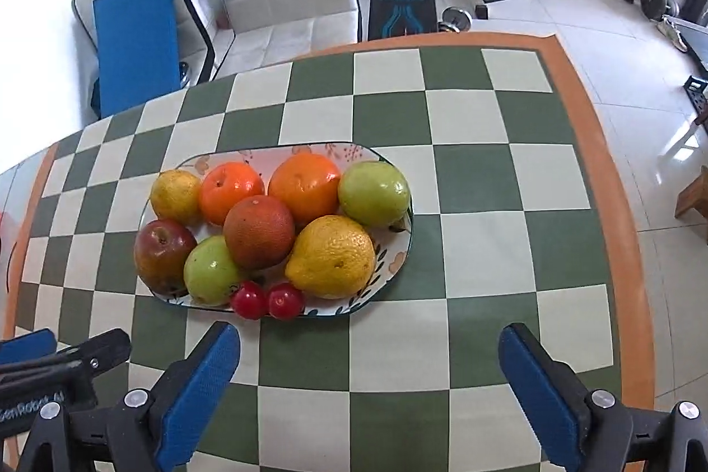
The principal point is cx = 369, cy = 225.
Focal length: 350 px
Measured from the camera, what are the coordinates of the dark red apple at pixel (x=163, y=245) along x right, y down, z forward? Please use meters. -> (-0.170, 0.013, 0.253)
